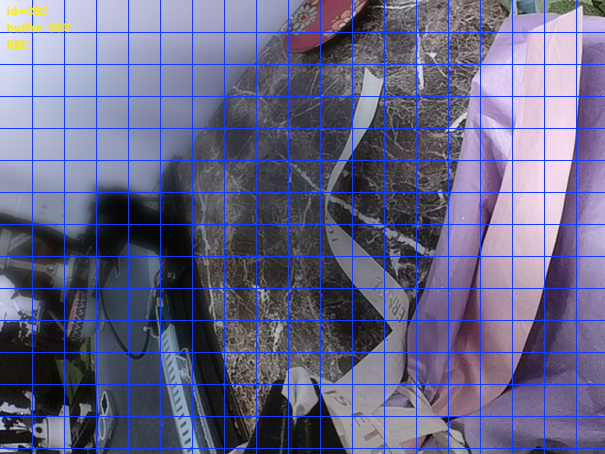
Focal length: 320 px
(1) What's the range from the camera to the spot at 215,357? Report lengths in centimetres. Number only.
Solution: 32.4
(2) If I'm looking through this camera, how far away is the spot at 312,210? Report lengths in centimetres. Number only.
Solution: 29.2
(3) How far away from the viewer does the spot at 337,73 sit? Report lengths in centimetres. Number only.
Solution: 33.4
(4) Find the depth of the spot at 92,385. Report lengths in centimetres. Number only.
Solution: 62.6
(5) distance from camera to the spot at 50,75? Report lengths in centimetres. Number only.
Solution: 42.7
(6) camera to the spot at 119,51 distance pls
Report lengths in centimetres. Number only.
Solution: 45.9
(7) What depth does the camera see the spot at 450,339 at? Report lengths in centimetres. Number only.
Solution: 13.5
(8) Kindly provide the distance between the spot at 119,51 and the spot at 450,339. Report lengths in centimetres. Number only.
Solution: 62.1
